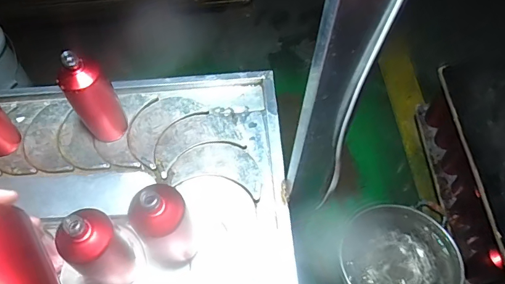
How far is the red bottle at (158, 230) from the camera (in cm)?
60.4
